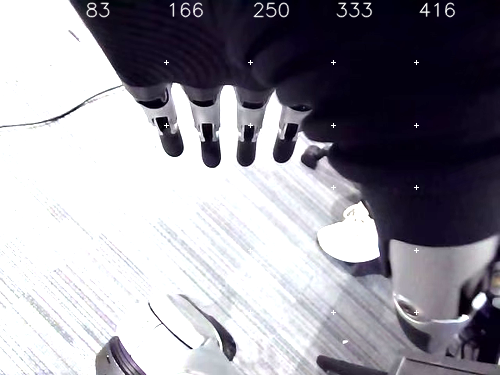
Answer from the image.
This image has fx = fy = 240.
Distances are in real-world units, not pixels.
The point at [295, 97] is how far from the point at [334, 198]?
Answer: 74.5 cm or so.
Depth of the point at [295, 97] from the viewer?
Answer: Around 5.8 cm.
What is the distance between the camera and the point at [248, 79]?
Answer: Roughly 6.8 cm.
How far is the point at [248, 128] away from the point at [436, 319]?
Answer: 12.4 cm
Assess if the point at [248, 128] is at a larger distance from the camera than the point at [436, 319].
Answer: yes
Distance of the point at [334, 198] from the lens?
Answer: I'd say 75.9 cm.
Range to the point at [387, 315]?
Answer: I'd estimate 66.3 cm.
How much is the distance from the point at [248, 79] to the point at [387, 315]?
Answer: Approximately 80.0 cm.
